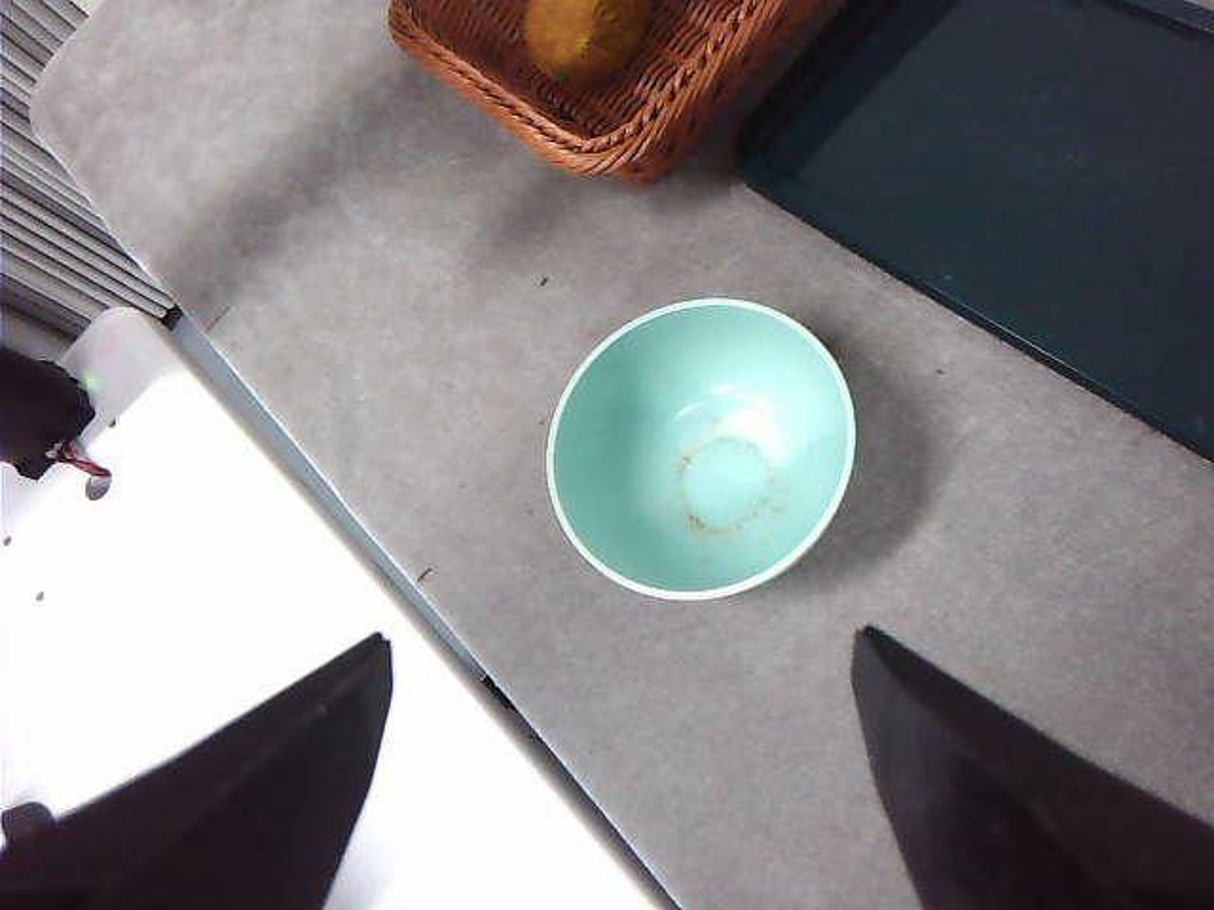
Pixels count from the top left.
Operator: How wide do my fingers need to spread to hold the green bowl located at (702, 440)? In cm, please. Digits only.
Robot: 11.5
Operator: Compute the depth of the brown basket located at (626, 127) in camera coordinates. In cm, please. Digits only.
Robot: 36.7
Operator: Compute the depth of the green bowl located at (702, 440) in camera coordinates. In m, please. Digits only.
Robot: 0.377
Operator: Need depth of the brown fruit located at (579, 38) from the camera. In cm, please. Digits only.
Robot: 43.9
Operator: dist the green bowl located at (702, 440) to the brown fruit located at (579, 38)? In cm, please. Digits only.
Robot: 22.4
